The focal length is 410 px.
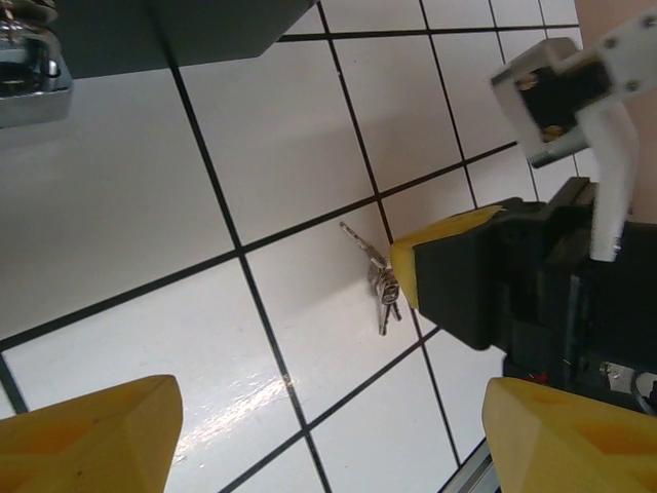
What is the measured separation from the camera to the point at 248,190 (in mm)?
202

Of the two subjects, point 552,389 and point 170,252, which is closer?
point 552,389

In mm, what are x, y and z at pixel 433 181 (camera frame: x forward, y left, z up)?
(289, -76, 48)

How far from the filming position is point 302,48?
22.8cm

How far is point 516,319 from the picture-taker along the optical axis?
0.154 meters

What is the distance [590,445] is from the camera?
2.46 inches

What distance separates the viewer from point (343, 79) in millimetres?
245

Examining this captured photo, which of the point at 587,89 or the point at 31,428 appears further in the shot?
the point at 587,89

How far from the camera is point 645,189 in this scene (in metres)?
0.507

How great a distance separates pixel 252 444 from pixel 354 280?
0.334 ft

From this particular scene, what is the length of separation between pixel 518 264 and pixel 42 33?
6.95 inches

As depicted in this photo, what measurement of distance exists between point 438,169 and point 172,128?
187 mm

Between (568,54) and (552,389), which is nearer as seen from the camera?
(552,389)

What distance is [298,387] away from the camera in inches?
8.33

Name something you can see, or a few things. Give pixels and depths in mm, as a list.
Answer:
- padlock (26,72): 125 mm

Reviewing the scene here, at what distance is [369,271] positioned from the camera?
0.808ft

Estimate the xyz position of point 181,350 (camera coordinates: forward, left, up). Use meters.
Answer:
(0.178, 0.064, -0.045)

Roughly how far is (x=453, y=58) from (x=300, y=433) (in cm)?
28.9
